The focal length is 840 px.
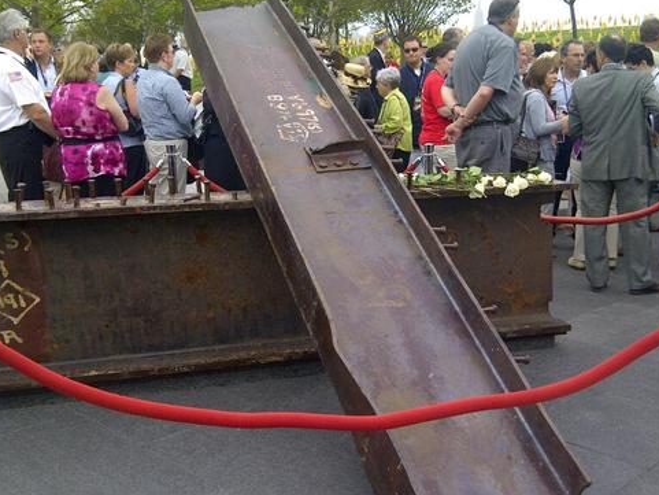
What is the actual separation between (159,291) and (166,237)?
0.31 m

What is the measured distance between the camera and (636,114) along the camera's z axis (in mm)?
6500

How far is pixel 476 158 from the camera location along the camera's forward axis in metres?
6.30

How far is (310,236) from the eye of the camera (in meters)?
4.28

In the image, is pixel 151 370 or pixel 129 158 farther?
pixel 129 158

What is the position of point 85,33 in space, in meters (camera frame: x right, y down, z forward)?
(-9.92, -8.69, 34.12)

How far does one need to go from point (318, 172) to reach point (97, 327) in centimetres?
152

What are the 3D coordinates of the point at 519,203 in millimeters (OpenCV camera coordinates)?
(1174, -270, 5205)

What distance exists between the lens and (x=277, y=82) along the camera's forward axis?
213 inches

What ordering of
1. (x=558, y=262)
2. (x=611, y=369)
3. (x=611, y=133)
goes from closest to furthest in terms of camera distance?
(x=611, y=369) < (x=611, y=133) < (x=558, y=262)

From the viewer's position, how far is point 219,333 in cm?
493

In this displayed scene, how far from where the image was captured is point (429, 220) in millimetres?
5090

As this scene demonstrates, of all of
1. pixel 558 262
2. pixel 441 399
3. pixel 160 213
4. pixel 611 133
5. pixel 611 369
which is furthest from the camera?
pixel 558 262

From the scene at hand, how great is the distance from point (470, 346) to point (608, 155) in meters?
3.30

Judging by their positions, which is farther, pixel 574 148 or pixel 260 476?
pixel 574 148

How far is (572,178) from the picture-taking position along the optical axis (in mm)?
8000

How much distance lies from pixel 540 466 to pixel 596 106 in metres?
3.92

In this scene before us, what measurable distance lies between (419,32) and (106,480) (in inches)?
1253

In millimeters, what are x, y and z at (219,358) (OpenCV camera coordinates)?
(-635, 642, 4848)

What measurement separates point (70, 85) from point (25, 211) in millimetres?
1909

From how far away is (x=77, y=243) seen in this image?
4.57 m

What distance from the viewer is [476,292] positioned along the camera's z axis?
5239 millimetres

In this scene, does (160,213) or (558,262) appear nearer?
(160,213)
